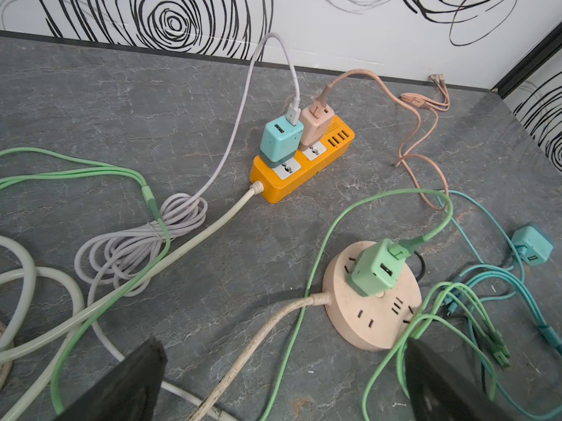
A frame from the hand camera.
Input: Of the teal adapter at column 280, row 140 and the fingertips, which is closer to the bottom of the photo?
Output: The fingertips.
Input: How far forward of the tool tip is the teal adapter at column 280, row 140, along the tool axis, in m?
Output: 0.202 m.
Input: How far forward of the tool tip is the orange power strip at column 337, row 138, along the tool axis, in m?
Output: 0.293 m.
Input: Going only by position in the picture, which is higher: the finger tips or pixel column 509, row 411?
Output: The finger tips.
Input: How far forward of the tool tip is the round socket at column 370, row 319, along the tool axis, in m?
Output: 0.115 m.
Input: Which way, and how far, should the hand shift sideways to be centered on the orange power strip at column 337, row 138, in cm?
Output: 7.7 cm to the right.
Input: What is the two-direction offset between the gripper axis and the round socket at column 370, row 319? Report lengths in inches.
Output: 3.4 in to the right; 4.7 in down.
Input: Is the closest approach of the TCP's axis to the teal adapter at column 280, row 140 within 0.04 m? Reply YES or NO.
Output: YES.
